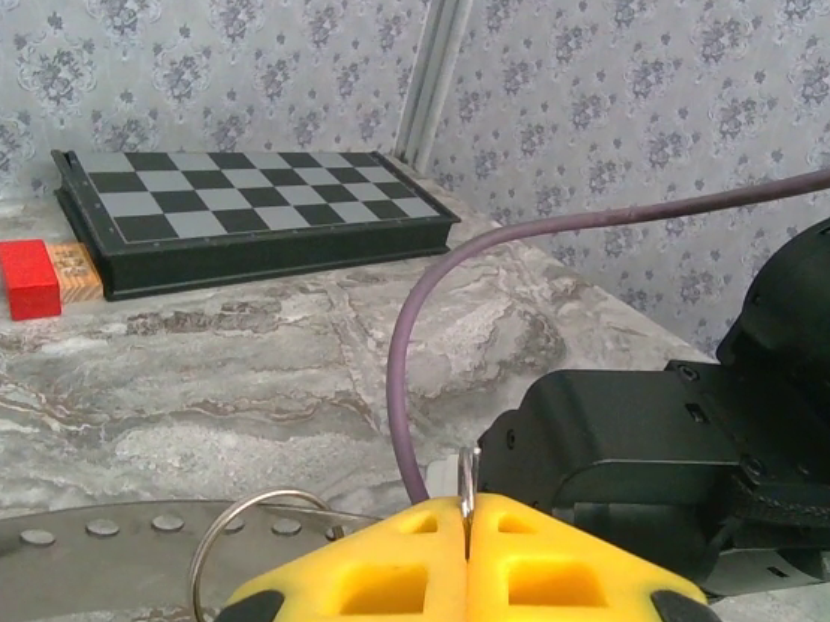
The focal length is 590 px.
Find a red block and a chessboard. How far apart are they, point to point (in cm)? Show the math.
Red block: at (32, 284), depth ≈ 40.2 cm
Chessboard: at (165, 220), depth ≈ 48.9 cm
Gap in the image plane ≈ 7.6 cm
Depth gap = 48.9 − 40.2 = 8.7 cm
Total distance = √(gap in the image plane² + depth gap²) = √(7.6² + 8.7²) = 11.6 cm
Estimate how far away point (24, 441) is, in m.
0.34
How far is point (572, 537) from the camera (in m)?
0.07
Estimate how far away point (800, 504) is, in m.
0.16
